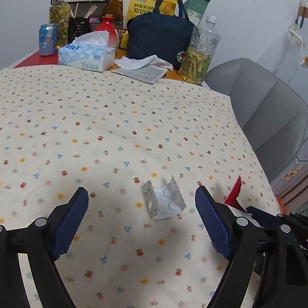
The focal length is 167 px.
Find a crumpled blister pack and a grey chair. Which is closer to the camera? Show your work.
Crumpled blister pack: at (162, 200), depth ≈ 17.7 cm
Grey chair: at (262, 106), depth ≈ 50.5 cm
Compare the depths: 17.7 < 50.5
Closer to the camera: crumpled blister pack
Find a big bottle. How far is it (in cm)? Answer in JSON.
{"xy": [199, 52], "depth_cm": 41.2}
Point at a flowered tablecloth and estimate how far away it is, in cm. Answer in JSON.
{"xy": [97, 134], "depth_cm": 23.7}
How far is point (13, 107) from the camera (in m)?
0.240
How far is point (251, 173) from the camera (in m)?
0.256
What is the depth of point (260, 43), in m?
0.692
